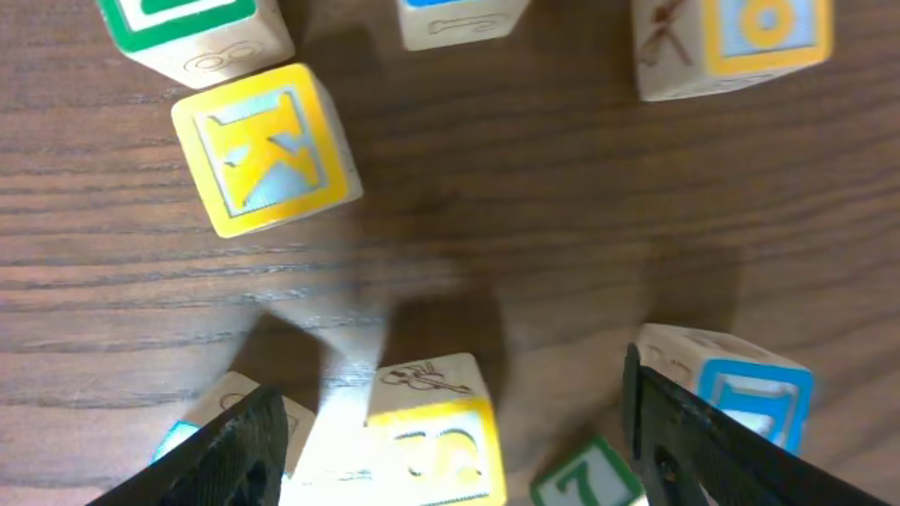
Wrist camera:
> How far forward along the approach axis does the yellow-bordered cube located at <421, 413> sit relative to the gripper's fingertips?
8 millimetres
